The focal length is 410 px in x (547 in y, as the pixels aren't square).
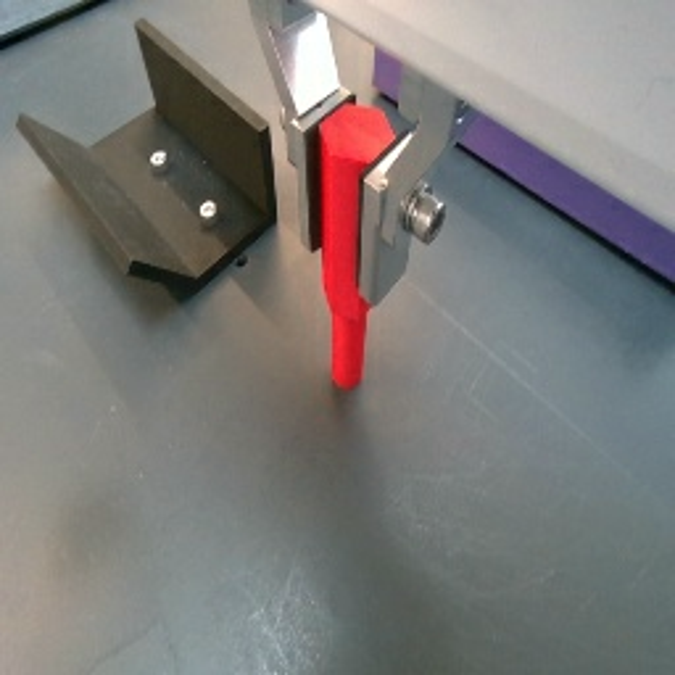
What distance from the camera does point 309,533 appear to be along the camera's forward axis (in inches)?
6.62

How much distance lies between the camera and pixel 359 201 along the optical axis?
0.13m

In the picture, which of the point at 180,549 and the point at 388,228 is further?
the point at 180,549

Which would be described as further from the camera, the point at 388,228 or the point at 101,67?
the point at 101,67

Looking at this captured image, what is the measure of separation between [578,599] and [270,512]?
4.88 inches

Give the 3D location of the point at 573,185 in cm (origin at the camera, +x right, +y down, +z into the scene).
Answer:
(14.0, -6.5, 23.4)

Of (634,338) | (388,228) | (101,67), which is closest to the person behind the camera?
(388,228)

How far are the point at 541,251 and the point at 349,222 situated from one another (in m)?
0.15

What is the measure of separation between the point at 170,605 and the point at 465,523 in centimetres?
12.0

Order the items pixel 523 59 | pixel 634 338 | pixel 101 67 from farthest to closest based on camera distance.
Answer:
1. pixel 101 67
2. pixel 634 338
3. pixel 523 59

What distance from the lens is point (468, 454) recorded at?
183 mm

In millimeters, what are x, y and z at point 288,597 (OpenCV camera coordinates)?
(-16, 75, 158)

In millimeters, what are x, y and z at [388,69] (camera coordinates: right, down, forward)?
(41, -140, 285)

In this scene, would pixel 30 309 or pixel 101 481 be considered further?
pixel 30 309

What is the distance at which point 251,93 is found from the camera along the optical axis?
0.30m

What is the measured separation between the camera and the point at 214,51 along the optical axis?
32.9cm

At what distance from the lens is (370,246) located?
0.13 metres

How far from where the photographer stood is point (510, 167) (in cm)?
25.6

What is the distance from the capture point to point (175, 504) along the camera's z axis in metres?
0.17

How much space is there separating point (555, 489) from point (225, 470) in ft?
0.47

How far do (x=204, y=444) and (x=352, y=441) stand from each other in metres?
0.07

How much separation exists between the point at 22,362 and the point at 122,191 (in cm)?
9.1

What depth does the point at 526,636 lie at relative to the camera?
0.499 ft
